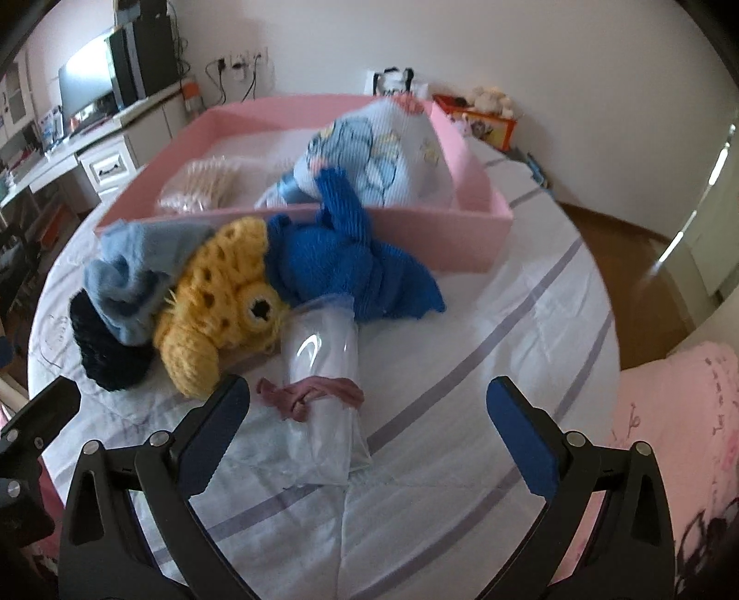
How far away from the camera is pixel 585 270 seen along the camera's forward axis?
192 mm

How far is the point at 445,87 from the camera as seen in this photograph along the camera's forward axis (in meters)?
1.002

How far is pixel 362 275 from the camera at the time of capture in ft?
0.420

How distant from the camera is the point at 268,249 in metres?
0.130

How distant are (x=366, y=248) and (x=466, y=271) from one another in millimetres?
82

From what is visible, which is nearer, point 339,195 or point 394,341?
point 339,195

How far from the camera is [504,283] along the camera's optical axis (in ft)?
0.576

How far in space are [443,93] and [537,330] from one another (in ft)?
4.347

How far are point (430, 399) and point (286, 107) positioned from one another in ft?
1.159

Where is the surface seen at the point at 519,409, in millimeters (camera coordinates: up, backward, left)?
(-35, -76, -49)

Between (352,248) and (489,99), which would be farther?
(489,99)

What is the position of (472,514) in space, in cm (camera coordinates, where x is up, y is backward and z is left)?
(-9.8, -9.5, -4.8)

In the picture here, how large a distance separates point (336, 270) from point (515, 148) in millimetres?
1481

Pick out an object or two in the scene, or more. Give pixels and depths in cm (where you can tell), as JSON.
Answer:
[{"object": "blue knitted toy", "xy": [342, 268], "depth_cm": 12.6}, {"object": "clear plastic bag", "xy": [324, 351]}, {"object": "yellow crocheted toy", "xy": [222, 296], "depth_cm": 11.7}, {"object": "pink band", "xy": [314, 395]}]

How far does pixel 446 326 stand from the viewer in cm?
15.5

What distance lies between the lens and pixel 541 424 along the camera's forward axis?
2.66 inches

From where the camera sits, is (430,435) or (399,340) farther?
(399,340)

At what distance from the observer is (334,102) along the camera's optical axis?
0.286 meters
